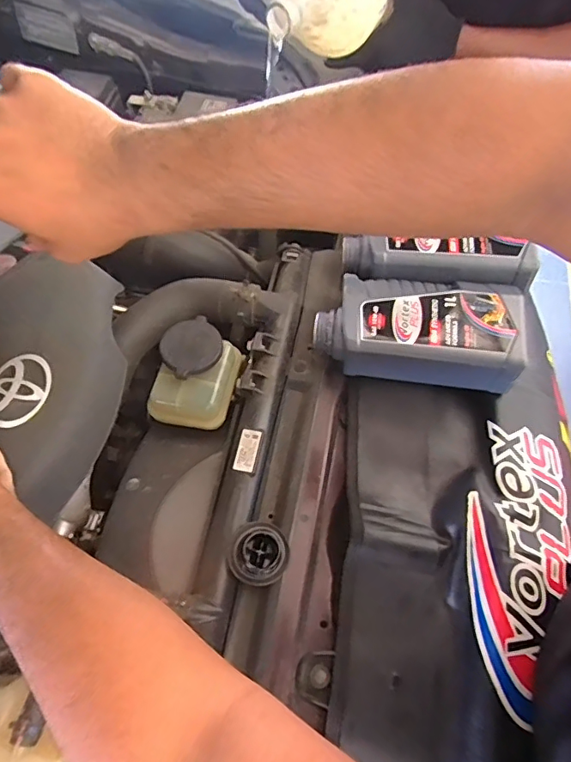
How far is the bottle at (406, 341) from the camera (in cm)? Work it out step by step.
Endpoints: (313, 325), (526, 342)
Real size: about 23.5 cm
Size in the image = sqrt((526 - 313)^2 + (342 - 325)^2) = 214 px
Focal length: about 490 px
Depth = focal length * real size / size in the image = 490 * 23.5 / 214 = 53.8 cm
